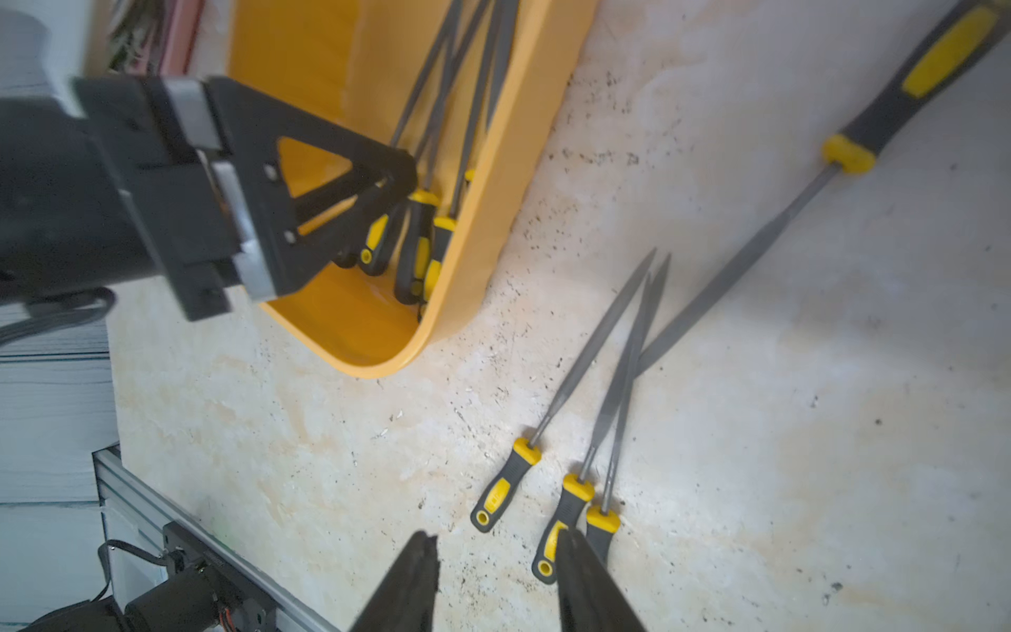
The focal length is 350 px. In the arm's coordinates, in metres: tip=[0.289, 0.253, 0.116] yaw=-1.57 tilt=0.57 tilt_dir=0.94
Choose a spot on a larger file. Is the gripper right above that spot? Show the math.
Larger file: at (767, 240)
Going straight down, the gripper lands at: (591, 407)
Error right in the image: about 0.068 m
Error up in the image: about 0.078 m
Image right, in the arm's axes = (cos(yaw), sin(yaw)) = (cos(-1.57), sin(-1.57)) = (0.001, -1.000)
Image up, in the arm's axes = (-sin(yaw), cos(yaw)) = (1.000, 0.001)
Move = error right * image right + error up * image up = 0.068 * (0.001, -1.000) + 0.078 * (1.000, 0.001) = (0.078, -0.068) m
New position = tip + move = (0.289, 0.253) + (0.078, -0.068) = (0.367, 0.185) m
Length of the move = sqrt(0.078^2 + (-0.068)^2) = 0.103 m
Lined up (within 0.02 m)? 0.103 >= 0.02, so no
